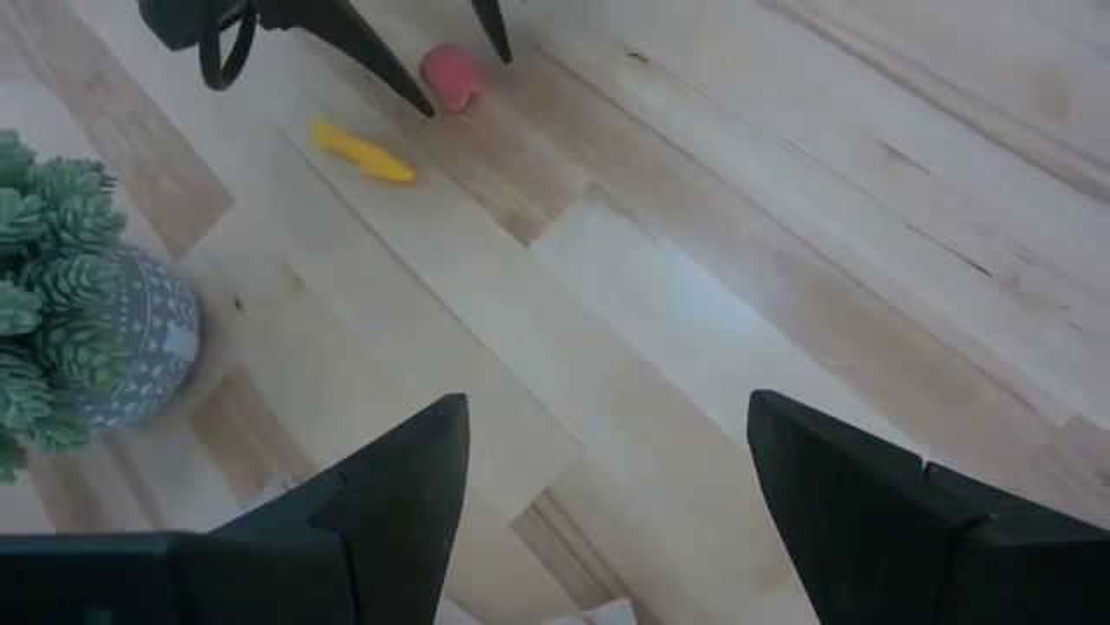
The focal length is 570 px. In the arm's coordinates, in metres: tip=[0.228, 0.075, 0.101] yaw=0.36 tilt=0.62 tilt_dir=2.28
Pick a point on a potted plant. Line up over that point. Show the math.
Potted plant: pixel (97, 311)
Spot straight below the gripper: (655, 429)
Error right in the picture ≈ -0.212 m
Error up in the picture ≈ 0.044 m
Picture right, in the arm's axes = (cos(yaw), sin(yaw)) = (cos(0.36), sin(0.36)) = (0.936, 0.352)
Picture up, in the arm's axes = (-sin(yaw), cos(yaw)) = (-0.352, 0.936)
Move = error right × picture right + error up × picture up = -0.212 × (0.936, 0.352) + 0.044 × (-0.352, 0.936) = (-0.214, -0.033) m
Goal = tip + move = (0.228, 0.075) + (-0.214, -0.033) = (0.014, 0.042) m
Distance to move = √((-0.214)² + (-0.033)²) = 0.217 m
Lined up before the move (within 0.02 m)? 0.217 ≥ 0.02, so no
